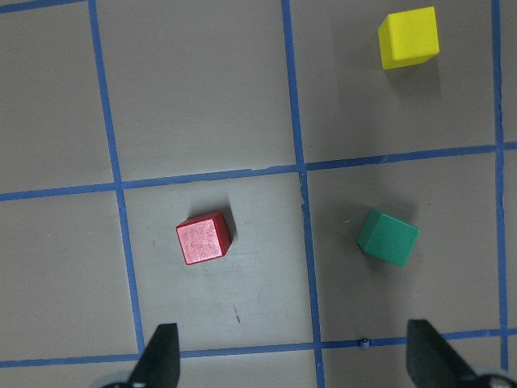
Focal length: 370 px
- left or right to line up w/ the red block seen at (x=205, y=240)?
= left
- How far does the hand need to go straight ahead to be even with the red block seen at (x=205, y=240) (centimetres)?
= 28.0
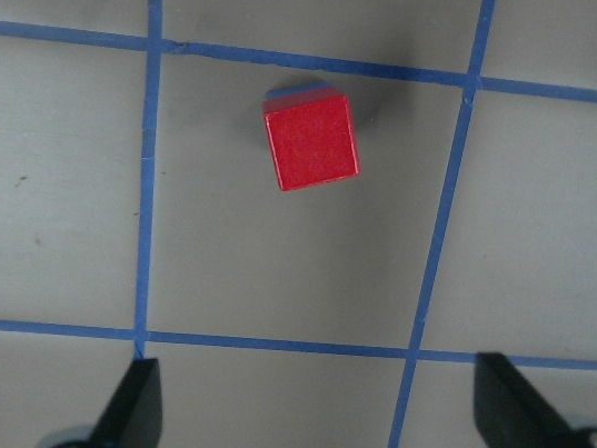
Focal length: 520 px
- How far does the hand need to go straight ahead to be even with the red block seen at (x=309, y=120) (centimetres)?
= 14.7
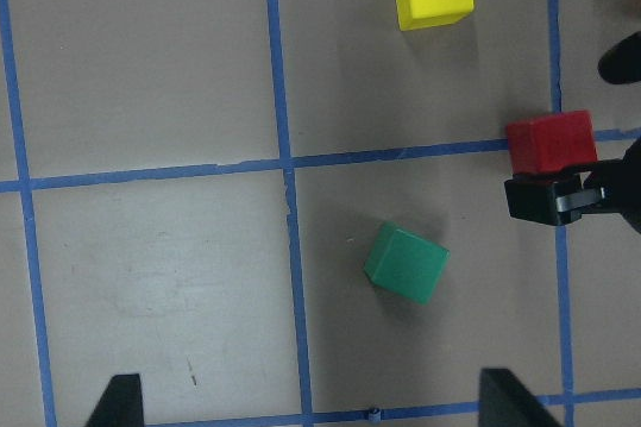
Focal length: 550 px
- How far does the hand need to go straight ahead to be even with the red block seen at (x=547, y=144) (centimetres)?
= 28.8
